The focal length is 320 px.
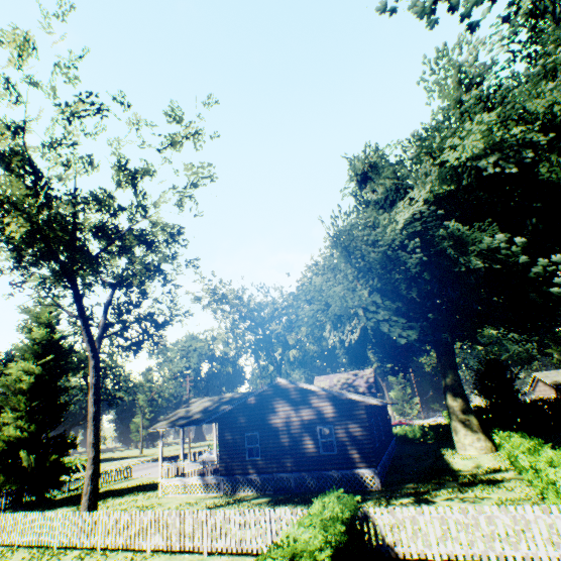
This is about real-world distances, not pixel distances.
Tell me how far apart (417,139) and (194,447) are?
3157 inches

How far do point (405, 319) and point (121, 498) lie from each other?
80.2 feet

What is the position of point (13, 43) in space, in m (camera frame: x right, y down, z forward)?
(-10.55, -9.31, 12.74)

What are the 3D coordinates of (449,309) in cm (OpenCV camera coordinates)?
(1080, 190, 2101)

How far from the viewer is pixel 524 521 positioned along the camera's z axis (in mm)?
8494

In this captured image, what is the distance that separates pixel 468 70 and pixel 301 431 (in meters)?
24.7

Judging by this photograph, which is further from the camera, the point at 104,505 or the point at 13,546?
the point at 104,505

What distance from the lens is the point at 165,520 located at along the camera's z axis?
11790 millimetres

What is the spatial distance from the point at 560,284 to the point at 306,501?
16.9 meters

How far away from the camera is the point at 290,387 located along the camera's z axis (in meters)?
21.3

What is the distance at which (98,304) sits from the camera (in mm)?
23333

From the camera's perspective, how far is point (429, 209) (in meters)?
20.6

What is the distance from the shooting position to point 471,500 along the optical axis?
1417cm

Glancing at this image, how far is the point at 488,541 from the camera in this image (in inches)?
338

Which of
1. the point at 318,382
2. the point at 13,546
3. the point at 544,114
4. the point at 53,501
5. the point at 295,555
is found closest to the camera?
the point at 295,555

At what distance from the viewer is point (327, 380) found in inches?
2442

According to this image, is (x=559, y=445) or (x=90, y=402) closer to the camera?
(x=90, y=402)

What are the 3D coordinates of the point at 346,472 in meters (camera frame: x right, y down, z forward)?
(3.83, 11.22, 18.51)

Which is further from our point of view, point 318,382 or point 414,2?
point 318,382

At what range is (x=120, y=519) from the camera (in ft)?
40.9

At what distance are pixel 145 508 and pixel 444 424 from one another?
3435cm

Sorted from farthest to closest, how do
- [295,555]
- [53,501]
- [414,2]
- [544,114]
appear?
[53,501] → [544,114] → [414,2] → [295,555]

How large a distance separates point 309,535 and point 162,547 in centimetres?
887
